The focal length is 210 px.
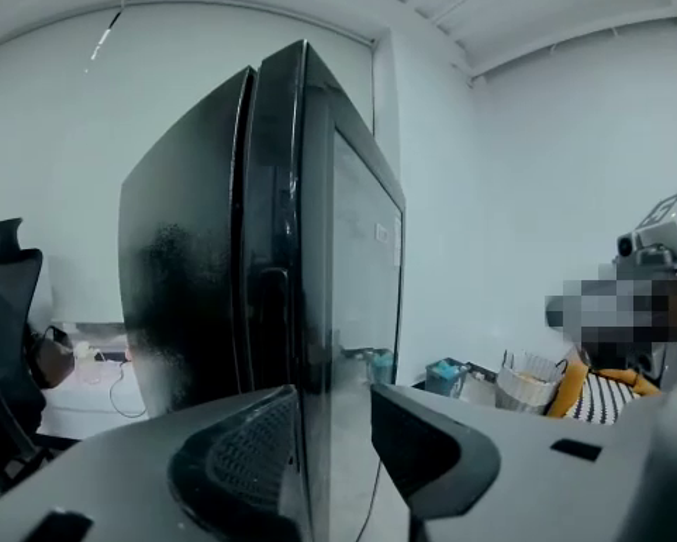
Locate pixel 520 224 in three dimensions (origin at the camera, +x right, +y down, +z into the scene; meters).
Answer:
(1.390, -0.368, 1.332)

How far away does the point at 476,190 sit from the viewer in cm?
144.6

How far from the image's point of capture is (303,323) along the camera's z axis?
0.104m

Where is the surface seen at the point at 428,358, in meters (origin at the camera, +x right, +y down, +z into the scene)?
(0.605, 0.581, 1.296)

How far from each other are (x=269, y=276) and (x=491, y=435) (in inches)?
4.21

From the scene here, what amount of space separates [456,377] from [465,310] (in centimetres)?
54.4

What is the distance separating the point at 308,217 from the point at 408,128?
1.367m

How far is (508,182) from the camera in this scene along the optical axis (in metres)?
1.381

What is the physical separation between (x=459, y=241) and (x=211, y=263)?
5.106 ft

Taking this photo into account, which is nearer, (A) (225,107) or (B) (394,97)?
(A) (225,107)

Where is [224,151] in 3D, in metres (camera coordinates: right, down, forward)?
(-0.065, -0.069, 0.104)

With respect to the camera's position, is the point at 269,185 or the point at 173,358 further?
the point at 173,358

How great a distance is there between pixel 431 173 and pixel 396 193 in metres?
1.165

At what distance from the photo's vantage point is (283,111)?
0.099m

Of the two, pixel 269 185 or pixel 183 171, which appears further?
pixel 183 171

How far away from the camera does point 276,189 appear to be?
10.0 centimetres

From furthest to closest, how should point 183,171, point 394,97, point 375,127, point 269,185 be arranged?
point 375,127 > point 394,97 > point 183,171 > point 269,185

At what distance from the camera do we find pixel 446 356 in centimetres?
138.6

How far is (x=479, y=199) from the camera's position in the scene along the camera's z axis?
1467mm

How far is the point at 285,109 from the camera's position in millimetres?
99

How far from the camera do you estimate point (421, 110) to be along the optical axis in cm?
115.2

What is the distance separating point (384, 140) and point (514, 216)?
116.1 centimetres

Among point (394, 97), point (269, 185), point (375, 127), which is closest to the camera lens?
point (269, 185)
